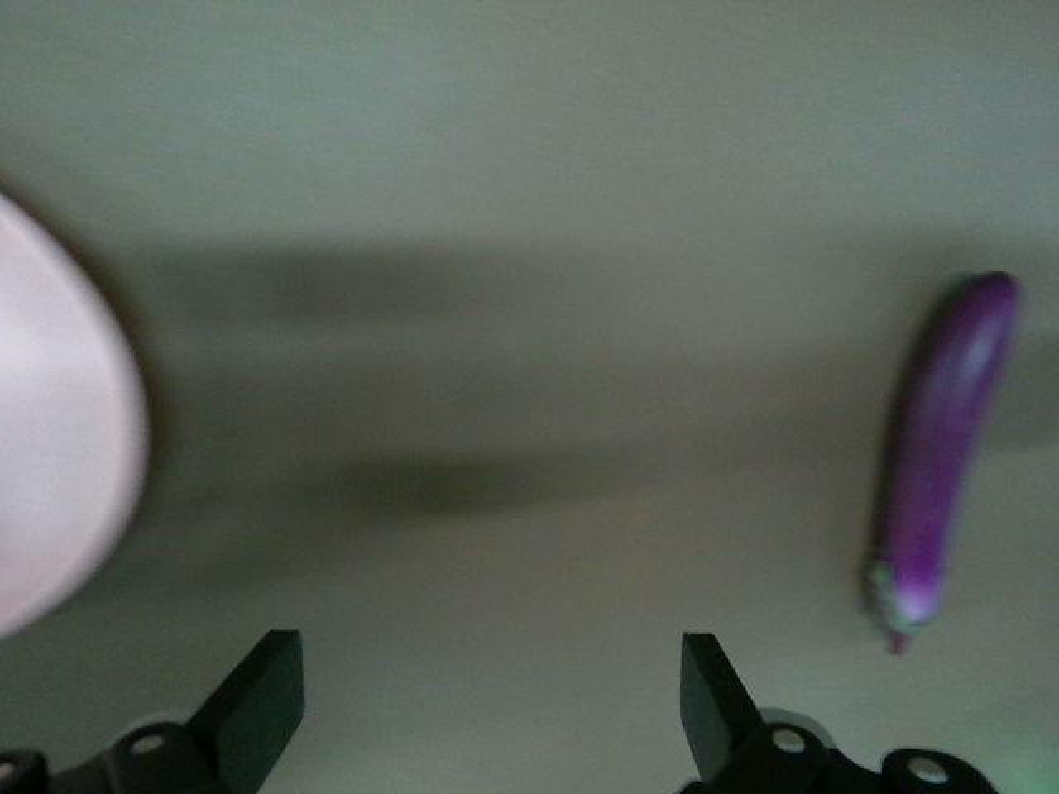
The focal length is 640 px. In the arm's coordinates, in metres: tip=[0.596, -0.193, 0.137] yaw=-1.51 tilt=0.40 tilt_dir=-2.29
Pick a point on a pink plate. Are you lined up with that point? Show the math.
Pink plate: pixel (58, 430)
Spot straight below the gripper: (419, 434)
Offset right in the image ≈ -0.136 m
Offset up in the image ≈ 0.024 m
Image right, in the arm's axes = (cos(yaw), sin(yaw)) = (cos(-1.51), sin(-1.51)) = (0.061, -0.998)
Image up, in the arm's axes = (-sin(yaw), cos(yaw)) = (0.998, 0.061)
Move = offset right · image right + offset up · image up = -0.136 · (0.061, -0.998) + 0.024 · (0.998, 0.061) = (0.016, 0.137) m
Target = tip + move = (0.596, -0.193) + (0.016, 0.137) = (0.612, -0.056) m
Length of the move = √(0.016² + 0.137²) = 0.138 m
Lined up (within 0.02 m)? 0.138 ≥ 0.02, so no
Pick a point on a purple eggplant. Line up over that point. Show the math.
Purple eggplant: pixel (940, 447)
Spot straight below the gripper: (419, 434)
Offset right in the image ≈ 0.283 m
Offset up in the image ≈ -0.038 m
Image right, in the arm's axes = (cos(yaw), sin(yaw)) = (cos(-1.51), sin(-1.51)) = (0.061, -0.998)
Image up, in the arm's axes = (-sin(yaw), cos(yaw)) = (0.998, 0.061)
Move = offset right · image right + offset up · image up = 0.283 · (0.061, -0.998) + (-0.038) · (0.998, 0.061) = (-0.021, -0.285) m
Target = tip + move = (0.596, -0.193) + (-0.021, -0.285) = (0.575, -0.478) m
Length of the move = √((-0.021)² + (-0.285)²) = 0.286 m
Already lined up (within 0.02 m)? 0.286 ≥ 0.02, so no
